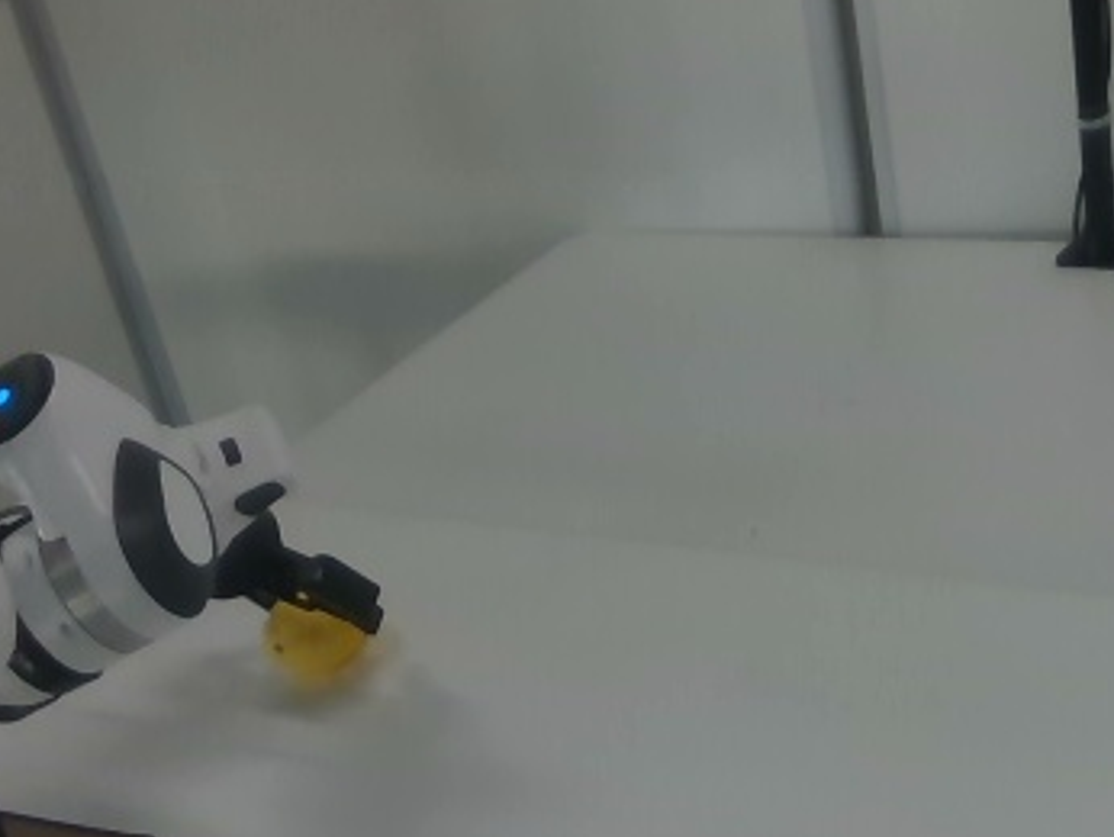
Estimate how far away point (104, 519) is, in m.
1.119
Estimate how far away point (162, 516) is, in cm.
113.1
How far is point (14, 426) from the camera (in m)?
1.121
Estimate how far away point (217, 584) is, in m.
1.301
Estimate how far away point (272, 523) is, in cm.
132.3
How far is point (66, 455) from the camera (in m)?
1.125
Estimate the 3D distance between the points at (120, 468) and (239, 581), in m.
0.179
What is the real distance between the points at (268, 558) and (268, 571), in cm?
0.9
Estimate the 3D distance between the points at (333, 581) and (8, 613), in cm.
40.8
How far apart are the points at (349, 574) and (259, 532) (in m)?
0.070
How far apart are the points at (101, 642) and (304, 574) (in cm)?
20.9
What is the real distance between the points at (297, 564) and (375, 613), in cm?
8.7
